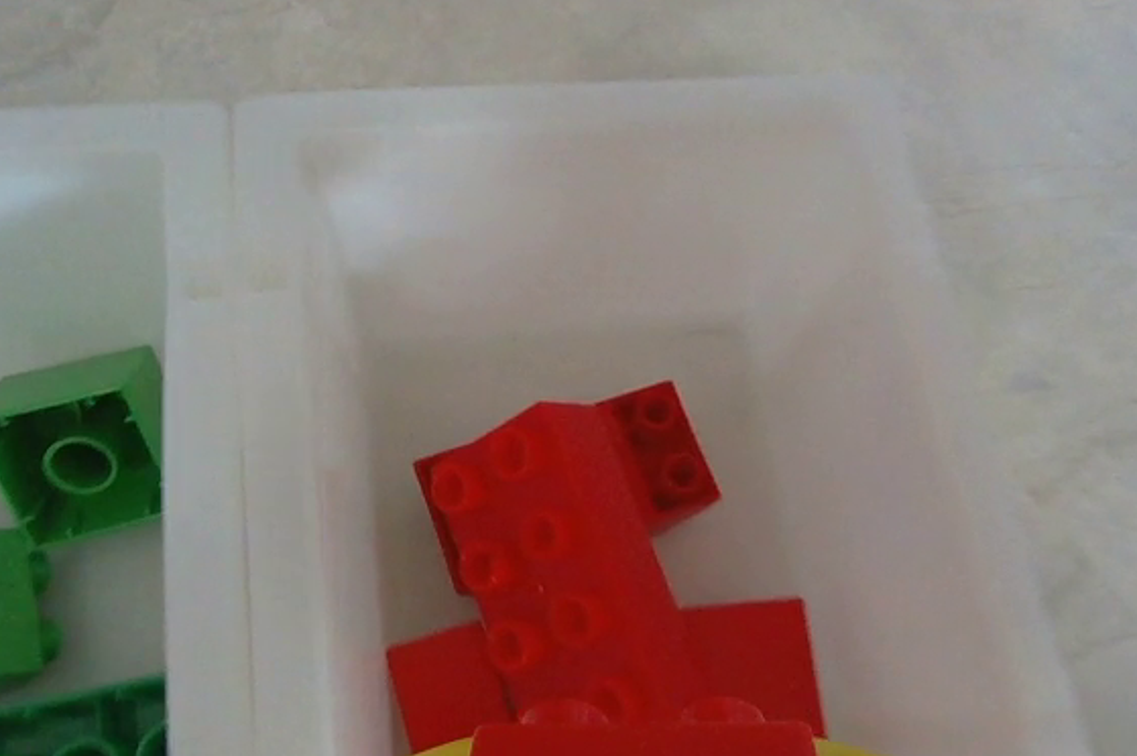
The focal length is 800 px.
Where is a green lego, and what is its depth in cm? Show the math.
Position in the image: (76, 421)
Endpoints: (66, 364), (100, 533)
Size in pixels = √((100 − 66)² + (533 − 364)²) = 172 px
Physical size ≈ 3.7 cm
Depth = focal length × physical size / size in pixels = 800 × 3.7 / 172 = 17.2 cm
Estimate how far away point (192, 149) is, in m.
0.129
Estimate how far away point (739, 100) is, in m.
0.149
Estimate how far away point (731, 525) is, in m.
0.205
